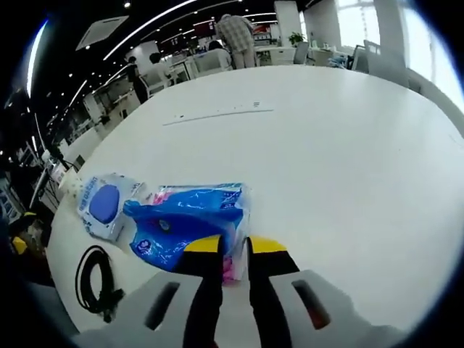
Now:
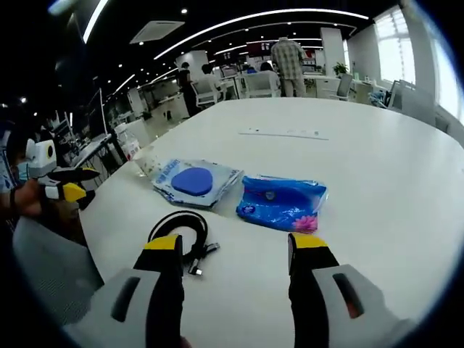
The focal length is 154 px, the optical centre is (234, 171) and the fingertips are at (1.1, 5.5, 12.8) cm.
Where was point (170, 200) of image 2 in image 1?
[88, 231]
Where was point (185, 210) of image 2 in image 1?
[96, 245]
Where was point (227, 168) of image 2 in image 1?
[131, 181]
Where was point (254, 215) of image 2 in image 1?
[150, 253]
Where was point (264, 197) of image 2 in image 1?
[159, 226]
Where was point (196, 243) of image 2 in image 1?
[102, 288]
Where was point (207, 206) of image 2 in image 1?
[111, 239]
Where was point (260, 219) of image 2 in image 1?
[156, 258]
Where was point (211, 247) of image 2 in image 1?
[119, 294]
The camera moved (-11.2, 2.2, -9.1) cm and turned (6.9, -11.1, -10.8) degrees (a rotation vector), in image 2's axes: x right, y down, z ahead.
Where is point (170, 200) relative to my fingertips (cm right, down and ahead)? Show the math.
Match in image 1: (88, 231)
Lens distortion: too large to triangulate
Depth by eye ≈ 29.0 cm
Right of the camera ≈ -13.1 cm
Down from the camera ≈ 5.9 cm
Offset = (right, down, depth) - fingertips = (-13.1, 5.9, 29.0) - (1.1, 5.5, 12.8) = (-14.2, 0.4, 16.2) cm
Between the fingers? no
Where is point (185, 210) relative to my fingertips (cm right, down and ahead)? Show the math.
Match in image 1: (96, 245)
Lens distortion: too large to triangulate
Depth by eye ≈ 25.7 cm
Right of the camera ≈ -8.6 cm
Down from the camera ≈ 6.9 cm
Offset = (right, down, depth) - fingertips = (-8.6, 6.9, 25.7) - (1.1, 5.5, 12.8) = (-9.7, 1.4, 12.9) cm
Between the fingers? no
